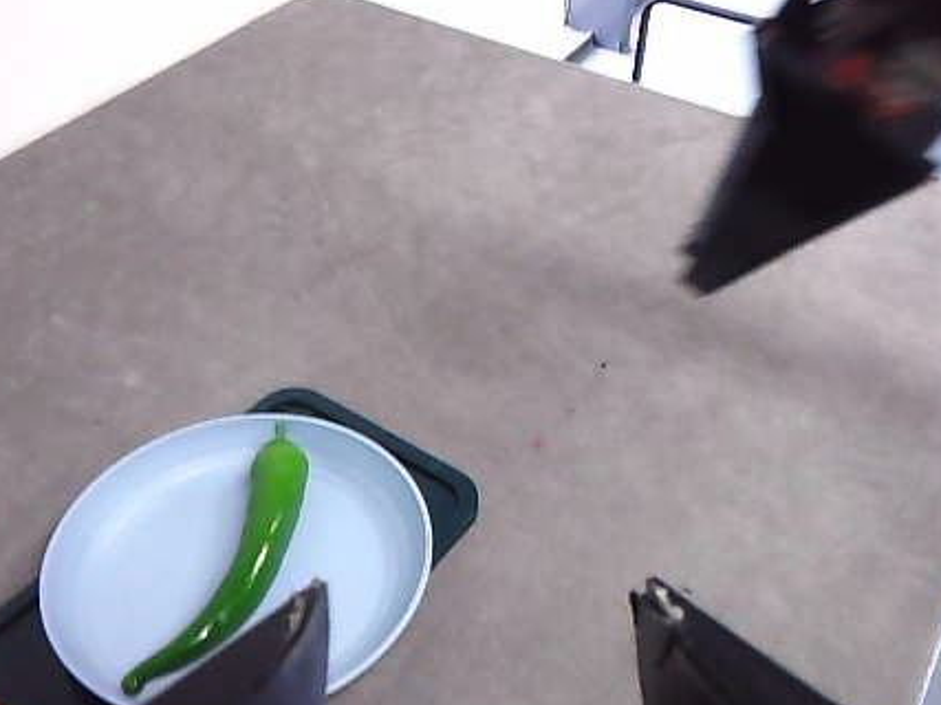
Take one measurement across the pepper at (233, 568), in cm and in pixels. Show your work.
Real size ≈ 14.5 cm
Opposite edges: (173, 670), (303, 453)
Apparent size = √((303 - 173)² + (670 - 453)²) = 253 px
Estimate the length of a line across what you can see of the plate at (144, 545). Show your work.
Real size ≈ 20.5 cm
Opposite edges: (39, 573), (430, 542)
Apparent size = √((430 - 39)² + (573 - 542)²) = 392 px
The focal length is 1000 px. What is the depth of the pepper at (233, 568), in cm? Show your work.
Distance = focal length · real size / apparent size = 1000 · 14.5 / 253 = 57.3 cm
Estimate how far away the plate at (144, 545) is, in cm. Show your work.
Distance = focal length · real size / apparent size = 1000 · 20.5 / 392 = 52.3 cm
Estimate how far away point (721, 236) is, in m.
0.334
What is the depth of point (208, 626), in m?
0.512
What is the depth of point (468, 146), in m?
0.874
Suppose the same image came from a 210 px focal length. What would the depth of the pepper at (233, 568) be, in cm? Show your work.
Distance = focal length · real size / apparent size = 210 · 14.5 / 253 = 12.0 cm
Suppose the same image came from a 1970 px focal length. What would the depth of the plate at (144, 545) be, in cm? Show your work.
Distance = focal length · real size / apparent size = 1970 · 20.5 / 392 = 103.0 cm
